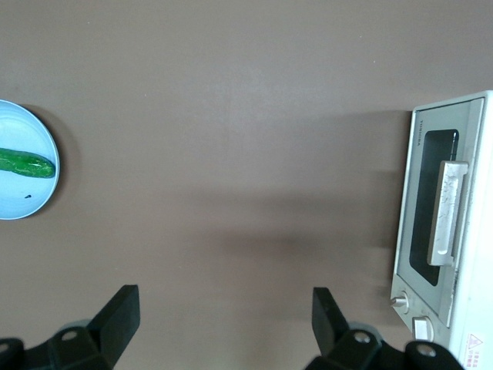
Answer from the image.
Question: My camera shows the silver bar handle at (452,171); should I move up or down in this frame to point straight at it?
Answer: up

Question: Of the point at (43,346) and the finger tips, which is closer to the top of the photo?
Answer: the finger tips

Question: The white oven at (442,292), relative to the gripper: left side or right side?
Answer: right

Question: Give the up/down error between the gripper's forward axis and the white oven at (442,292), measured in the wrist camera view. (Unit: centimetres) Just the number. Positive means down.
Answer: +12.3

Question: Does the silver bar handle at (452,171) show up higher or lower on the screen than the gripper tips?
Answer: higher

